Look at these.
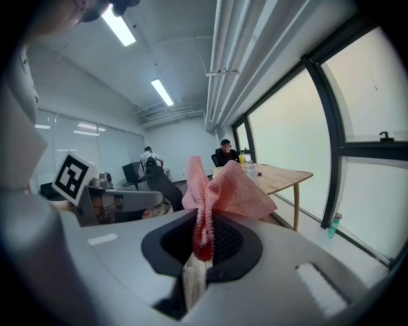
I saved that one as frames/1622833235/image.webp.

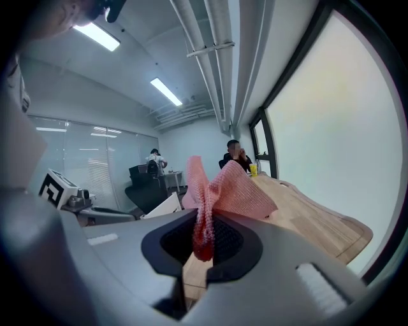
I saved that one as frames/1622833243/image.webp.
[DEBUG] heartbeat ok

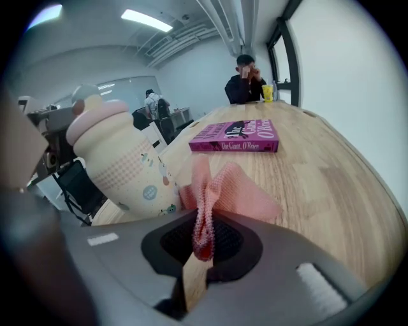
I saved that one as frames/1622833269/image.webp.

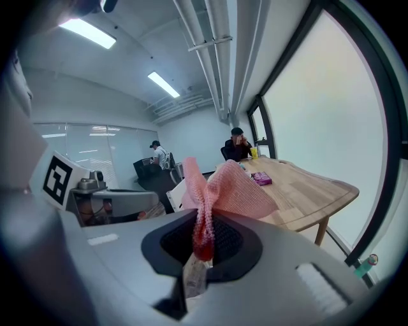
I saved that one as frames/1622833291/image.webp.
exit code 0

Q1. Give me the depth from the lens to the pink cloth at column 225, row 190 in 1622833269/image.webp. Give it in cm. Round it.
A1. 11 centimetres

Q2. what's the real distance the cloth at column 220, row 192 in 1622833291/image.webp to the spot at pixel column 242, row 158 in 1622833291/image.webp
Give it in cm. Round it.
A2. 150 centimetres

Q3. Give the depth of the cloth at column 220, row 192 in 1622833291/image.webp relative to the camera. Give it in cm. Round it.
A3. 10 centimetres

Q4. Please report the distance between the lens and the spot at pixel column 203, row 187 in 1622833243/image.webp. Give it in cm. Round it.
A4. 11 centimetres

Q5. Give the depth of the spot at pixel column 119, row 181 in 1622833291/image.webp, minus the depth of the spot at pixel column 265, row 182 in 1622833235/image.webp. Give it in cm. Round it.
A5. 132 centimetres

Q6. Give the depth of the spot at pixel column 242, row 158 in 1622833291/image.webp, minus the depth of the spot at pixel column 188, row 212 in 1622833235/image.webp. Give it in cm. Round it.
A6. 139 centimetres

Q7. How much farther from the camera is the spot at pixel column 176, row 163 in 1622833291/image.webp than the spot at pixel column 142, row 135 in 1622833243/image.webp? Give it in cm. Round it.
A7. 102 centimetres

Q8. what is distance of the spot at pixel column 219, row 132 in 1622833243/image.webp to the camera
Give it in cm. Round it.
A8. 345 centimetres

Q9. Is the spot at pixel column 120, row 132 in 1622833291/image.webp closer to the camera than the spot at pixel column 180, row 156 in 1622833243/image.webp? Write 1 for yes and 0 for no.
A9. 1

